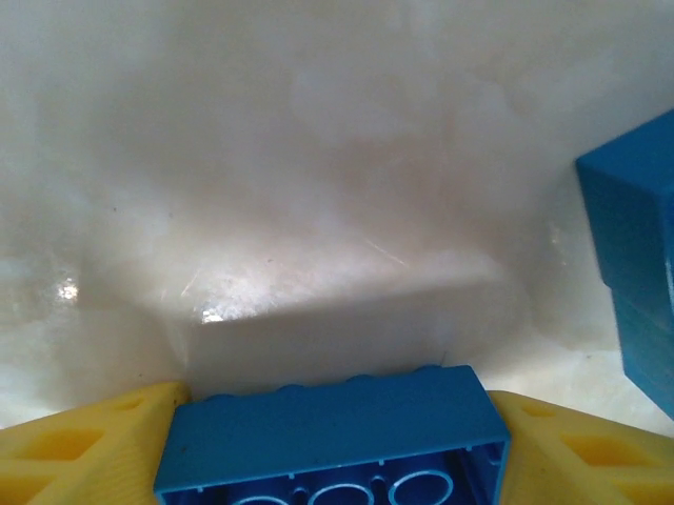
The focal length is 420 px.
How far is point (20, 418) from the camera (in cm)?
8.9
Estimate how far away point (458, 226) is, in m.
0.078
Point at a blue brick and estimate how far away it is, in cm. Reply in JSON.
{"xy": [419, 437], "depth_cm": 7.4}
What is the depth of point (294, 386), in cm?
8.7
